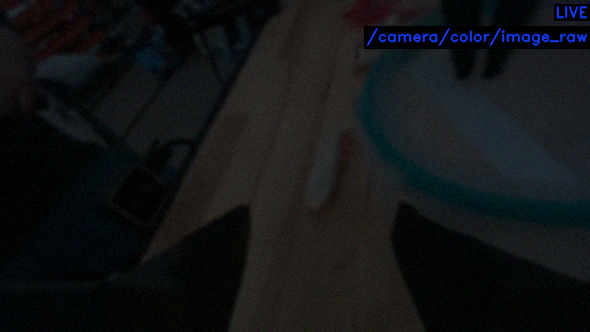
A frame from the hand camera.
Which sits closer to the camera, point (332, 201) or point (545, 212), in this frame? Point (545, 212)
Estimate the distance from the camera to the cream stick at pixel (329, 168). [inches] About 8.6 inches
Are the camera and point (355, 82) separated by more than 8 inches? Yes
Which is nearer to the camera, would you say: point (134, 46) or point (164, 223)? Point (164, 223)
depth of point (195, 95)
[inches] About 77.2 inches
